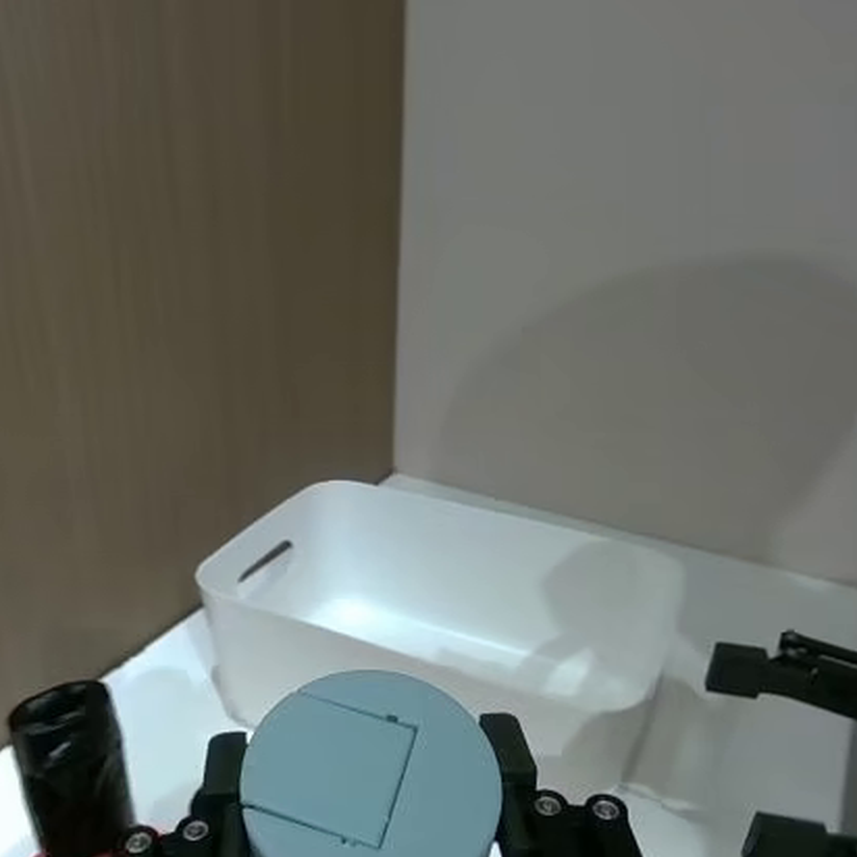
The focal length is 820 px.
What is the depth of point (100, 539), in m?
0.610
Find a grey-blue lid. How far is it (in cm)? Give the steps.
Position in the image: (367, 774)
Endpoints: (245, 809), (500, 788)
Apparent size = sqrt((500 - 245)**2 + (809 - 788)**2) = 256 px
Actual size ~ 5.1 cm
Depth = focal length * actual size / apparent size = 820 * 5.1 / 256 = 16.3 cm
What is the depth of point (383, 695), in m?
0.174
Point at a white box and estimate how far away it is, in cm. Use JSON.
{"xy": [543, 622], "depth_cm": 64.2}
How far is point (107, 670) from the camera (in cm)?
64.6
